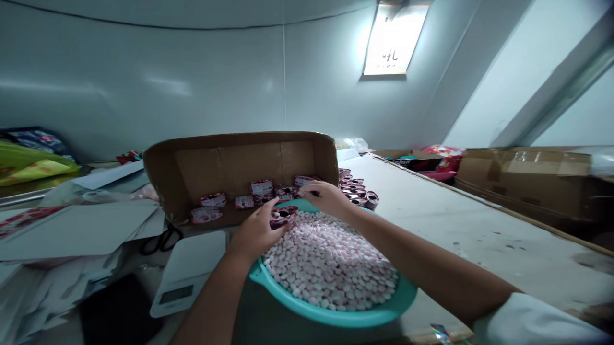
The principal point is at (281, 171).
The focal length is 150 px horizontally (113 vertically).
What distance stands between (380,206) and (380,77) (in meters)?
1.19

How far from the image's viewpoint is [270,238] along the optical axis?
0.28m

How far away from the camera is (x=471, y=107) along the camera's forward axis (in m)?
1.22

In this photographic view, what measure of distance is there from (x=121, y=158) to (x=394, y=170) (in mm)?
1649

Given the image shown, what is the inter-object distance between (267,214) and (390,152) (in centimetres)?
158.7

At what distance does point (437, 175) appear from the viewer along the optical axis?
1195 mm

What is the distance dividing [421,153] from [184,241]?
74.99 inches

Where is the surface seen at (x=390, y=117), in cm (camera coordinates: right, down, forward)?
(88.3, -58.1, 122.8)

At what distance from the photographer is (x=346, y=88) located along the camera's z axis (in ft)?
3.47

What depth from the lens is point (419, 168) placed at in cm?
117.9

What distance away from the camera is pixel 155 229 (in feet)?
1.29

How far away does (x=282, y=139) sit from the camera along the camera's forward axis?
23.48 inches

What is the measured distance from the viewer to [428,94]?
1.15 meters

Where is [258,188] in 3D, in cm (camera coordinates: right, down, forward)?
(-9.2, 8.8, 59.5)

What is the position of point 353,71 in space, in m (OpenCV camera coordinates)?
(0.477, -0.878, 0.996)

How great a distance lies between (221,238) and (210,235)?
3.5cm

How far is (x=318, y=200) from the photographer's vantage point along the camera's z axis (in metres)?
0.32

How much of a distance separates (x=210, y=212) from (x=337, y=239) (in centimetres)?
39.4
